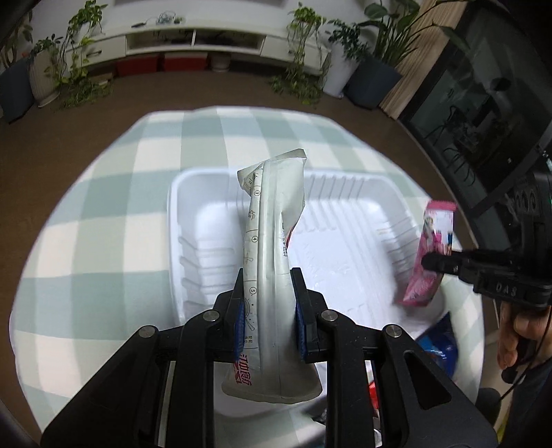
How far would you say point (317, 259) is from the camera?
19.9 cm

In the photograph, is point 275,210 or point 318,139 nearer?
point 275,210

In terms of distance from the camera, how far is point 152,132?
226mm

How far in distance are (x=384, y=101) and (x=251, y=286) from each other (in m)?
2.54

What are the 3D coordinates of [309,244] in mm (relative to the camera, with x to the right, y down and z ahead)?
(39, 22, 205)

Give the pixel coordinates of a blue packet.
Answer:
[440,340]

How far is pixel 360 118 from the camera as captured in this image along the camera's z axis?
61.24 inches

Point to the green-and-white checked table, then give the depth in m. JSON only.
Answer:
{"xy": [114, 214], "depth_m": 0.159}

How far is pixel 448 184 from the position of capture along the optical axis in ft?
5.35

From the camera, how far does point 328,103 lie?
150.2 centimetres

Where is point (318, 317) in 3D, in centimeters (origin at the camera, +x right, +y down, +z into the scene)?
(2.0, 3.9, 7.9)

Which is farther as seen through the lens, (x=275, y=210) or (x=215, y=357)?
(x=275, y=210)

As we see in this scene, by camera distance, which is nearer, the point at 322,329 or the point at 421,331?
the point at 322,329

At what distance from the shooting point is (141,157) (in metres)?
0.20

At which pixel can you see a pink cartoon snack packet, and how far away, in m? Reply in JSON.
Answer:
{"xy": [425, 283], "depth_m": 0.169}

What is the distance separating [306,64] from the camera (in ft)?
4.25

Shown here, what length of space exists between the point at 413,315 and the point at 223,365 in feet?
0.69

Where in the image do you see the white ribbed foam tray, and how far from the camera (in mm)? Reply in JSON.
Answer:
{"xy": [345, 220], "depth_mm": 235}

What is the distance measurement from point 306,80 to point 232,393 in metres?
1.77

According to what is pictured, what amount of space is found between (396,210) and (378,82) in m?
1.85

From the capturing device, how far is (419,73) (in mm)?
1363
